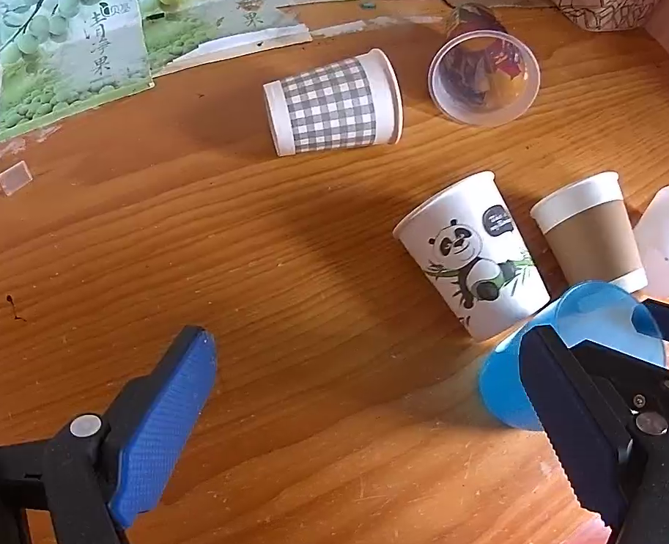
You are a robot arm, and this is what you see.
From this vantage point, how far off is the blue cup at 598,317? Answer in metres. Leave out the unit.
0.186
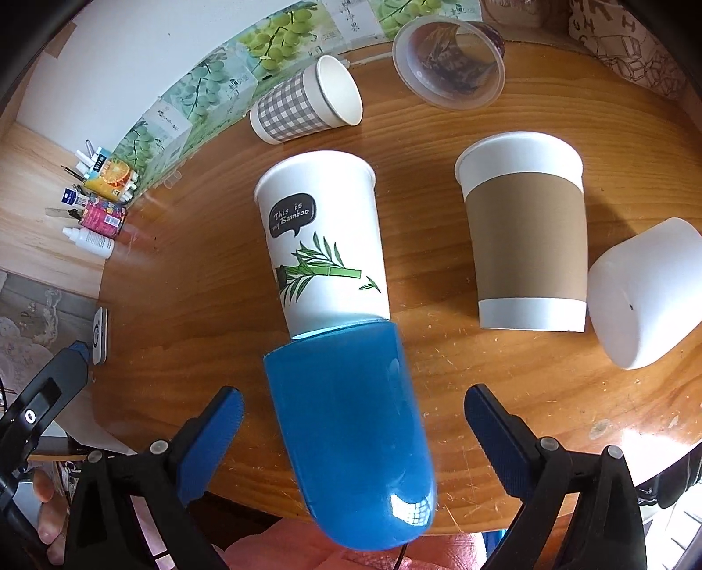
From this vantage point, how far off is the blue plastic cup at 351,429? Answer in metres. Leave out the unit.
0.100
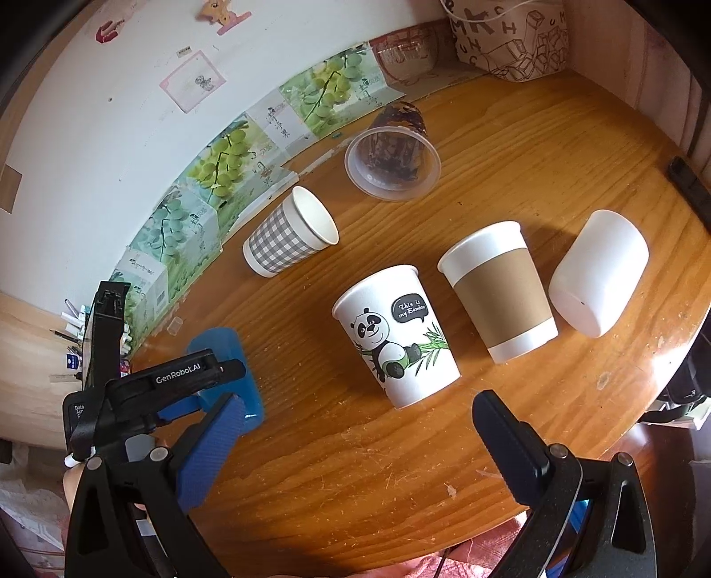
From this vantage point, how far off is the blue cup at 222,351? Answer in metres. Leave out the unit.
0.246
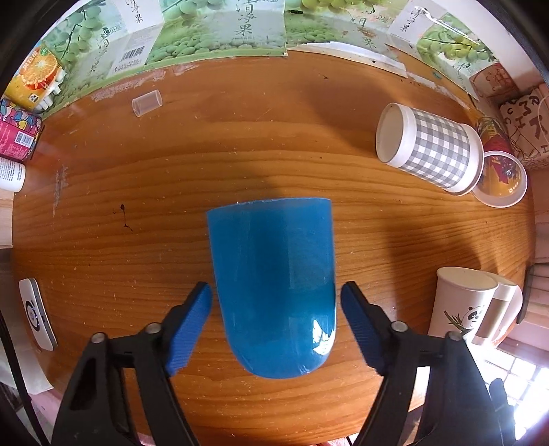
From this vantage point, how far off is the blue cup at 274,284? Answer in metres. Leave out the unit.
0.093
